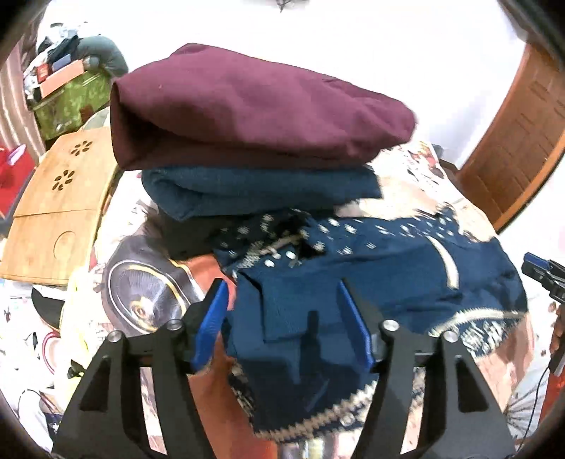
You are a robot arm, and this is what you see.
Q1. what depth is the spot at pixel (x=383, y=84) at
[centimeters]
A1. 112.9 cm.

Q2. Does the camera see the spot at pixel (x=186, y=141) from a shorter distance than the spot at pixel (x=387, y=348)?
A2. Nope.

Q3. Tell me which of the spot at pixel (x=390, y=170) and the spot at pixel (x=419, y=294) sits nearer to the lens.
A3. The spot at pixel (x=419, y=294).

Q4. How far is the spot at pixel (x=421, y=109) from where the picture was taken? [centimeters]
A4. 126.2 cm.

